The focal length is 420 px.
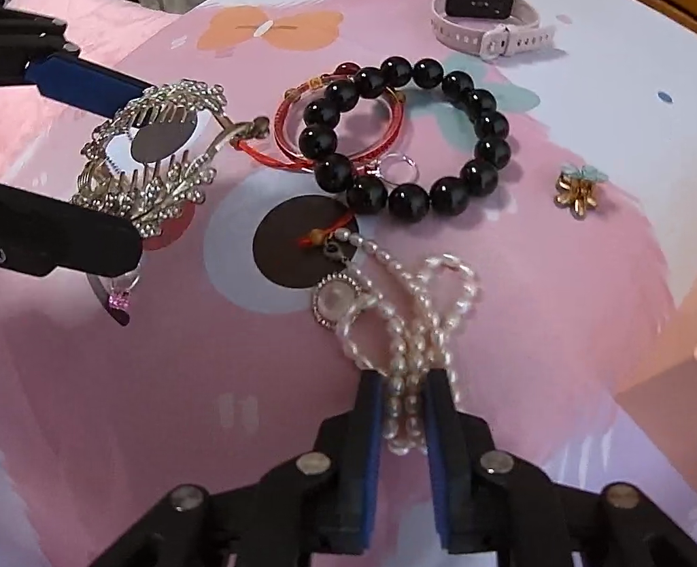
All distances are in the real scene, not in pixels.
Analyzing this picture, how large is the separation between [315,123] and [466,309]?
0.302 ft

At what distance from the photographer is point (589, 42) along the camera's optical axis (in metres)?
0.201

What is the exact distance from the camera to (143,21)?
516 mm

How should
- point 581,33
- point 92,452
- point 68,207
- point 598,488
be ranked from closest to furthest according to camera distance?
1. point 68,207
2. point 598,488
3. point 92,452
4. point 581,33

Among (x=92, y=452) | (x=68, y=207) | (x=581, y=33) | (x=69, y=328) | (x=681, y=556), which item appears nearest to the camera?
(x=681, y=556)

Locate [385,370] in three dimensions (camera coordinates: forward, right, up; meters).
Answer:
(0.133, 0.012, -0.028)

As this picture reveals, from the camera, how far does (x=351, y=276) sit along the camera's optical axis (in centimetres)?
14.8

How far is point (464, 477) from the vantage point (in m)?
0.075

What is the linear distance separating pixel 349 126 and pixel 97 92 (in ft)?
0.369

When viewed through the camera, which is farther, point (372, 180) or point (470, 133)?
point (470, 133)

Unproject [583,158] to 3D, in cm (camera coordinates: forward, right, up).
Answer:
(16.1, 10.5, 5.7)

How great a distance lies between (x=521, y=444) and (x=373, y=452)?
2.30 inches

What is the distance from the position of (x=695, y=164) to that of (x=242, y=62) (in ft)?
0.859

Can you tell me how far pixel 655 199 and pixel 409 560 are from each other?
178 mm

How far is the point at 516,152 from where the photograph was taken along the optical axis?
16.5 cm

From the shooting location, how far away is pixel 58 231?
0.271ft

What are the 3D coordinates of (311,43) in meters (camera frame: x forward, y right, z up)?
(0.216, -0.025, 0.140)

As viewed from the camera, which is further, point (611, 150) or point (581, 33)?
point (581, 33)

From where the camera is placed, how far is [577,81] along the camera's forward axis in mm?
184

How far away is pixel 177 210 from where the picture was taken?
0.105 meters

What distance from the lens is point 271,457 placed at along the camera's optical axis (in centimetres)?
12.6

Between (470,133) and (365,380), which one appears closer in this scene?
(365,380)

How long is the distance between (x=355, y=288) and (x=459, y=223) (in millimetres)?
47
